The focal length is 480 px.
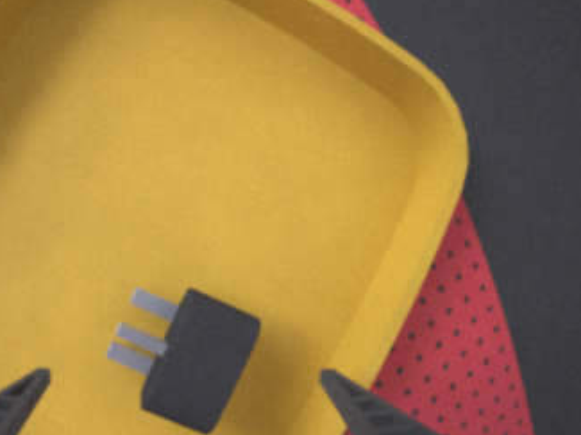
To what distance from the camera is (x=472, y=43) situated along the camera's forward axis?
0.774ft

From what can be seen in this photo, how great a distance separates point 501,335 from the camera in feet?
0.732

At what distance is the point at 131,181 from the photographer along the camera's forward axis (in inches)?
6.85

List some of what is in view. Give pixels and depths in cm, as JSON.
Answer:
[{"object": "tray", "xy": [115, 185], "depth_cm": 17.2}, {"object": "plug", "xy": [190, 357], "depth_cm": 14.3}]

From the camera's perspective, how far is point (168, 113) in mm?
181

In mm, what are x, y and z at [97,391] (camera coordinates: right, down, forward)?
(-72, 67, 162)

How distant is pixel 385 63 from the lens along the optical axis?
187 mm

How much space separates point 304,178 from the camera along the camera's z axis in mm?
195

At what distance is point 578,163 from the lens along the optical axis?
9.96 inches

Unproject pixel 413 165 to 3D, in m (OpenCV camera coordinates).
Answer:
(0.056, -0.024, 0.211)

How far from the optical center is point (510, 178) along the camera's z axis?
0.233 meters
